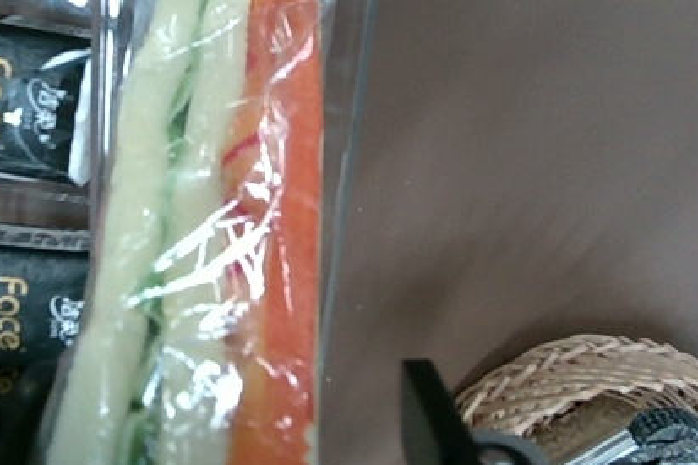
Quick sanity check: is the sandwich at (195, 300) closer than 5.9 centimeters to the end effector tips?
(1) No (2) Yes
2
